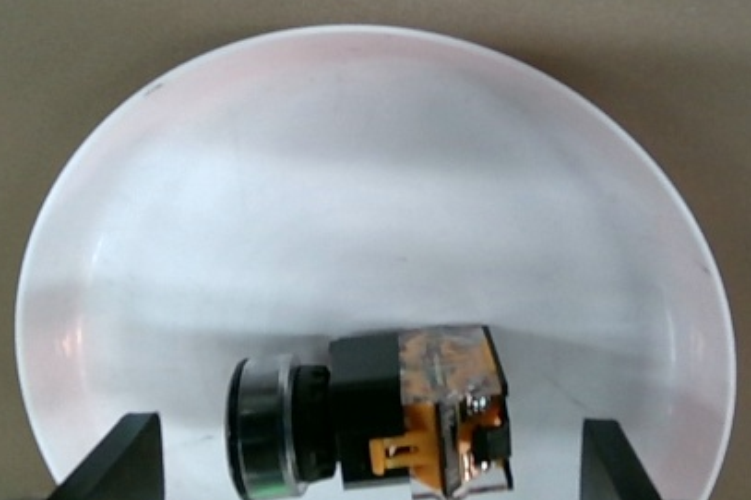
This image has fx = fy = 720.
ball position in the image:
ball not found
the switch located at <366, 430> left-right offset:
left 3 millimetres
